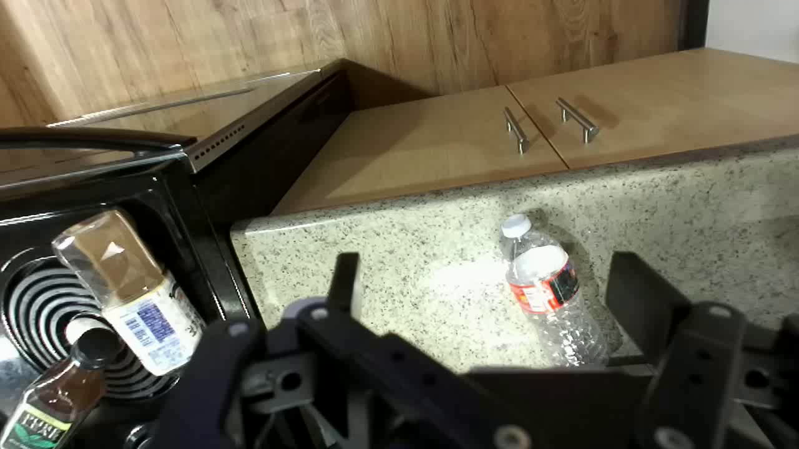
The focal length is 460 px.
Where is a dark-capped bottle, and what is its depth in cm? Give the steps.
Location: (63, 395)
Endpoints: (39, 376), (87, 415)
Apparent size = sqrt((87 - 39)**2 + (415 - 376)**2) = 62 px
True size ~ 6.4 cm
Distance from the camera = focal length * true size / apparent size = 460 * 6.4 / 62 = 47.5 cm
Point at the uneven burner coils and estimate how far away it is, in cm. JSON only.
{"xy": [34, 305], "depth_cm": 50.7}
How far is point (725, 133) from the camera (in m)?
0.581
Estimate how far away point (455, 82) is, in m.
1.256
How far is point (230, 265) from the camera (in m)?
0.523
